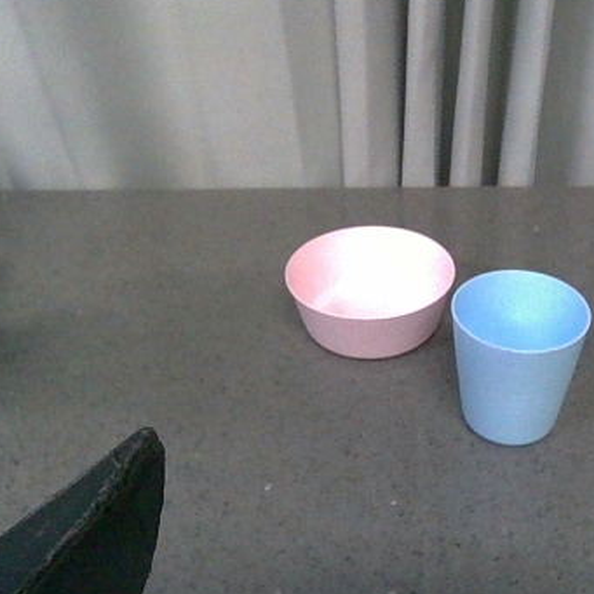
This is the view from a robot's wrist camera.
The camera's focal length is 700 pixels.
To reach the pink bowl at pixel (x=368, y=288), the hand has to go left.
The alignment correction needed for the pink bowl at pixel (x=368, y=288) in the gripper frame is 27 mm left and 203 mm down.
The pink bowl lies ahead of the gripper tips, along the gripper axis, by 396 mm.
